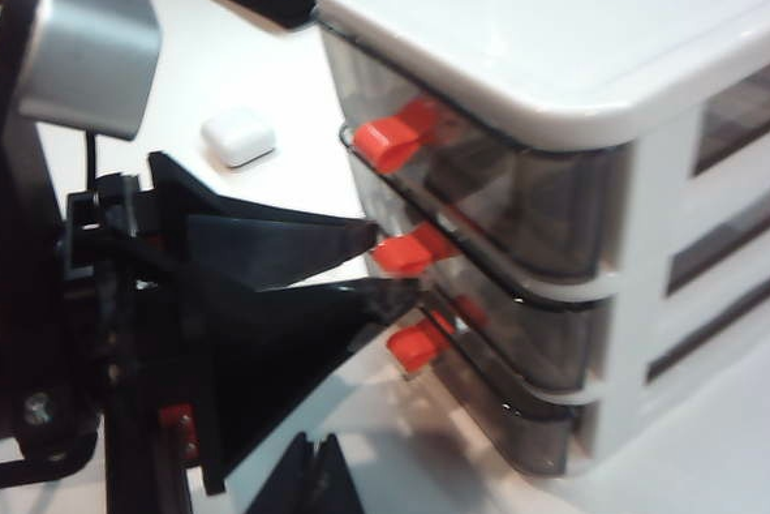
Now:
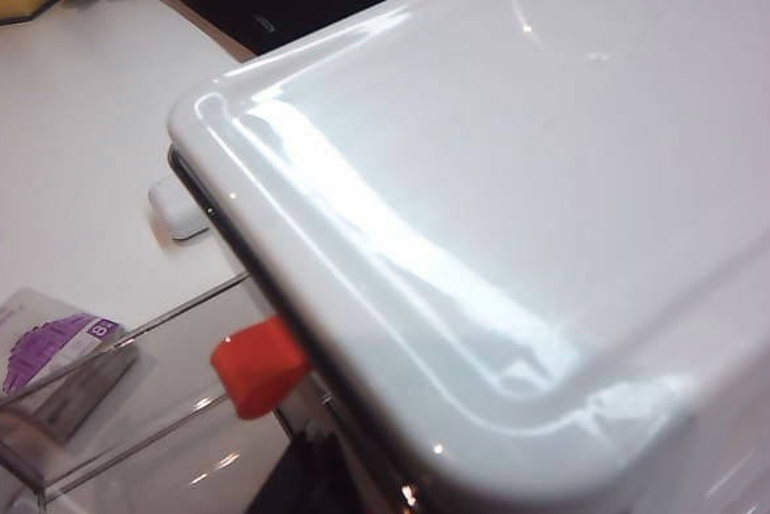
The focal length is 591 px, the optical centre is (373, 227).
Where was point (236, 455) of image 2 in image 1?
hidden
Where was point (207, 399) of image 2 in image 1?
hidden
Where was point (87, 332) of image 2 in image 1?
hidden
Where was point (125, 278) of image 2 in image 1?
hidden
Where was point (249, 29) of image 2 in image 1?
out of view
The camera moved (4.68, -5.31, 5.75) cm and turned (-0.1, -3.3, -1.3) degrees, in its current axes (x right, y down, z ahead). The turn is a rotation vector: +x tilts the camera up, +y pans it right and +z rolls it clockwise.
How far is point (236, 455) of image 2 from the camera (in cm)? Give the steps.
Same point in image 1: hidden, so can't triangulate
Estimated depth ~ 25.4 cm
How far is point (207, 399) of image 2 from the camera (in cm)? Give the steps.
Same point in image 1: hidden, so can't triangulate
Estimated depth ~ 27.8 cm
